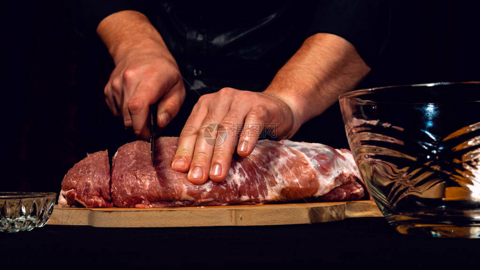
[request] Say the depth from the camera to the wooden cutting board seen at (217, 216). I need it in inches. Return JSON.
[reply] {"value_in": 28.2}
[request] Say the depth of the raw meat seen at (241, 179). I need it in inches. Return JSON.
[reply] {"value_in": 31.8}
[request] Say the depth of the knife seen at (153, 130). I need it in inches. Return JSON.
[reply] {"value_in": 32.2}
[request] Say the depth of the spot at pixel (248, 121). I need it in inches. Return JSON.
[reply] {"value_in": 32.0}
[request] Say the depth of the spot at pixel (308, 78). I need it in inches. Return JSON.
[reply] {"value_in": 39.4}
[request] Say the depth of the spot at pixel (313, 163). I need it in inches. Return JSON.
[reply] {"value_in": 32.8}
